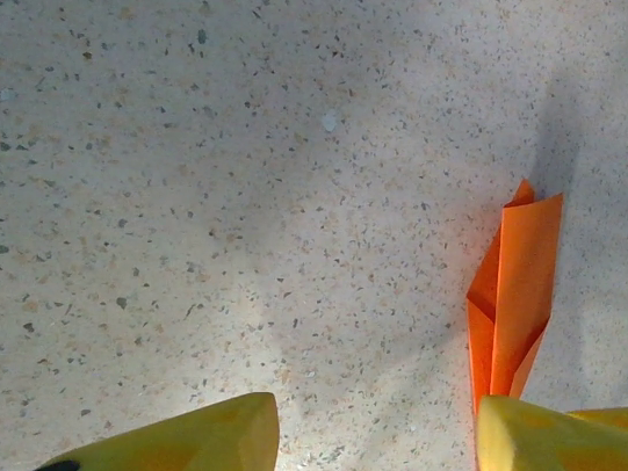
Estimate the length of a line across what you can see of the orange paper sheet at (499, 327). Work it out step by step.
Physical span ≈ 14.6 cm
Edge pixels: (473, 405), (545, 199)
Span in pixels = sqrt((545 - 473)^2 + (405 - 199)^2) = 218 px
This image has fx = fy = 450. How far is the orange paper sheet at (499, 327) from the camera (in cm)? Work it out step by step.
Distance = focal length * physical span / span in pixels = 450 * 14.6 / 218 = 30.1 cm
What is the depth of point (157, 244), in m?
0.170
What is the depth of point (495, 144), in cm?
28.8
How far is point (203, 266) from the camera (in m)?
0.181
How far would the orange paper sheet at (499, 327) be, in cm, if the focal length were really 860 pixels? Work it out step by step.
Distance = focal length * physical span / span in pixels = 860 * 14.6 / 218 = 57.6 cm
